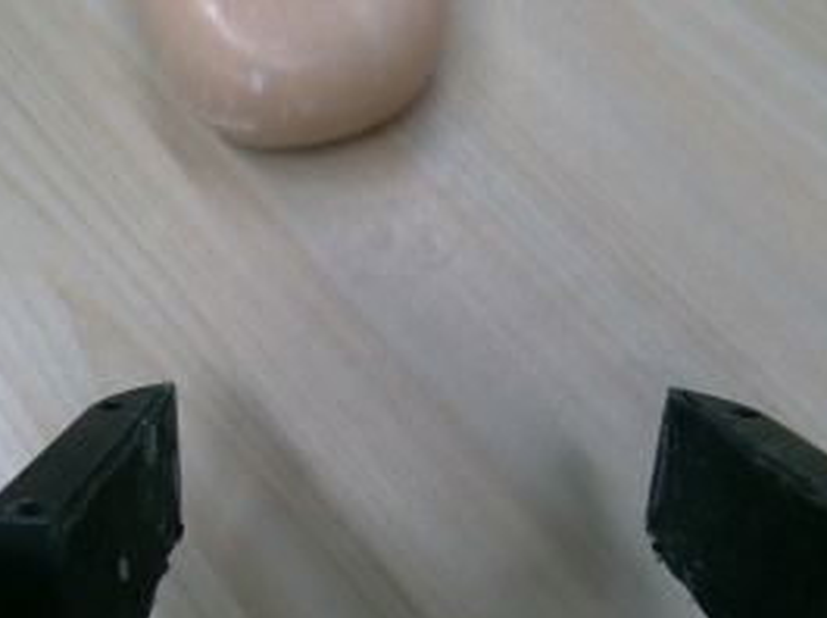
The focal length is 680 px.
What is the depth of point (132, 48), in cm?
13.8
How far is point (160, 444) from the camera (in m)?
0.087
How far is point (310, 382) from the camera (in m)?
0.122
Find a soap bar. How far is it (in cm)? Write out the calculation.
Position in the image: (298, 70)
Endpoints: (170, 74), (429, 74)
Apparent span = 429 - 170 = 259 px
True span ≈ 4.6 cm
Distance = focal length × true span / apparent span = 680 × 4.6 / 259 = 12.1 cm
